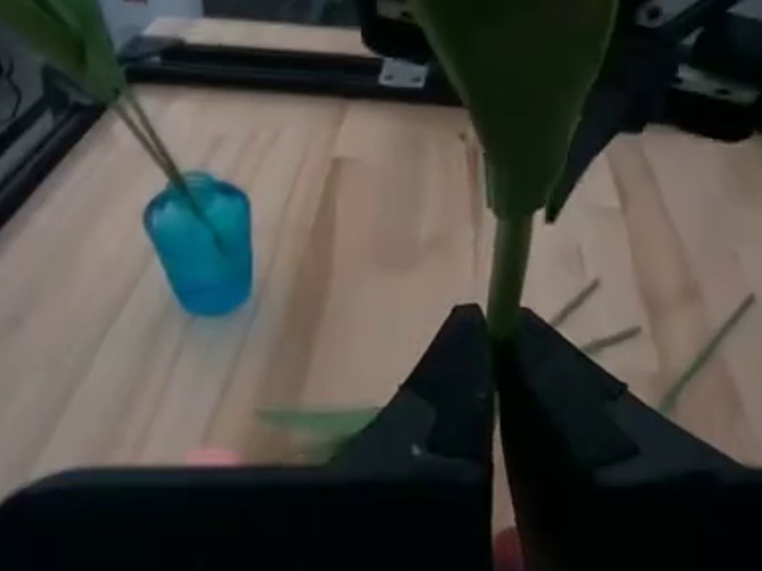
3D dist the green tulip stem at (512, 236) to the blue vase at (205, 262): 0.39 m
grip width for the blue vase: 0.06 m
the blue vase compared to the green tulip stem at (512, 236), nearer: The green tulip stem
